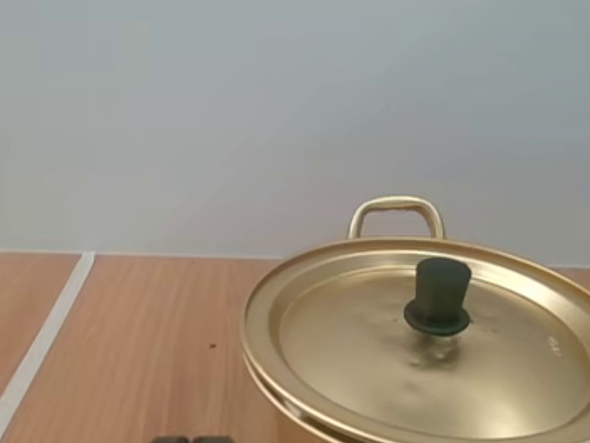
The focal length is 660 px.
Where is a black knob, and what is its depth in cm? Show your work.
Position in the image: (433, 314)
Opposite edges: (435, 334), (438, 257)
Size in the image = √((438 - 435)² + (334 - 257)²) = 77 px
Real size ≈ 3.3 cm
Distance from the camera = focal length × real size / size in the image = 660 × 3.3 / 77 = 28.3 cm
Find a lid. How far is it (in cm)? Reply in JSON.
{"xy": [418, 344], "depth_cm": 26.9}
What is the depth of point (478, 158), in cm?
45.2
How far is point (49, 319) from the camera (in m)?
0.421
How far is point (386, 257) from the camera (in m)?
0.344
